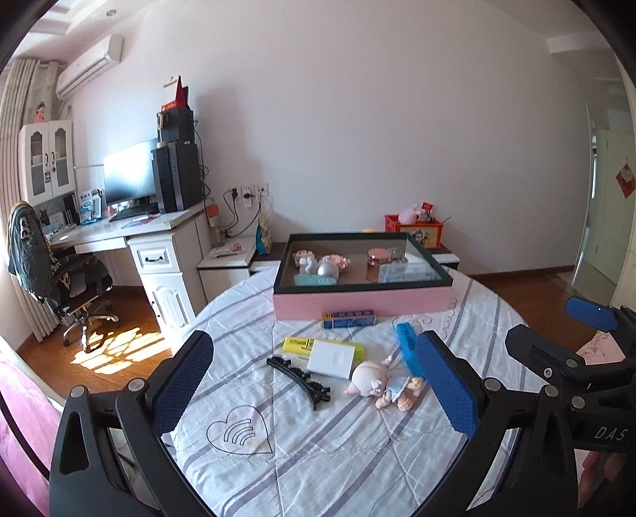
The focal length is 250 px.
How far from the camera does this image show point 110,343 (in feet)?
3.891

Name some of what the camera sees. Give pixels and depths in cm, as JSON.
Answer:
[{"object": "desk", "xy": [119, 230], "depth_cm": 98.1}, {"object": "striped white cloth", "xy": [318, 457], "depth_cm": 16.9}, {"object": "pink storage box", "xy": [361, 304], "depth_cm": 35.5}, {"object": "blue highlighter", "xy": [409, 350], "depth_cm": 27.8}, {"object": "small blue box", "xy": [349, 319], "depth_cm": 34.5}, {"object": "baby doll", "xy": [379, 385], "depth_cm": 21.9}]

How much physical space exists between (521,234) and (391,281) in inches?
83.91

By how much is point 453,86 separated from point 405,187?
2.870ft

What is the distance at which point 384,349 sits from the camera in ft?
0.989

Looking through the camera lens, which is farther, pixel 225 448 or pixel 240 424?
pixel 240 424

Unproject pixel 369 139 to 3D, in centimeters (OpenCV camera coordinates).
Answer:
(34.8, -74.6, 134.3)

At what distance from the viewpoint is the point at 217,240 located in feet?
4.728

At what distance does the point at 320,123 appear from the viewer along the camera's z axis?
4.275 feet

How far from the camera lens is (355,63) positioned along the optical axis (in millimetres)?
1138

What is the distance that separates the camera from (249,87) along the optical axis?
1194 mm

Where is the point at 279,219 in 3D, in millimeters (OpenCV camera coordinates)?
(-210, -267, 1539)

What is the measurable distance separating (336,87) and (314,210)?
811mm

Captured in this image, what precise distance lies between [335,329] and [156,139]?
153.4cm

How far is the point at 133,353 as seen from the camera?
3.751 ft

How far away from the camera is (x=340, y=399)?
233 millimetres

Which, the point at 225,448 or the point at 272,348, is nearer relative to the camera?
the point at 225,448

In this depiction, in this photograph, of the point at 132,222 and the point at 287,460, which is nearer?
the point at 287,460
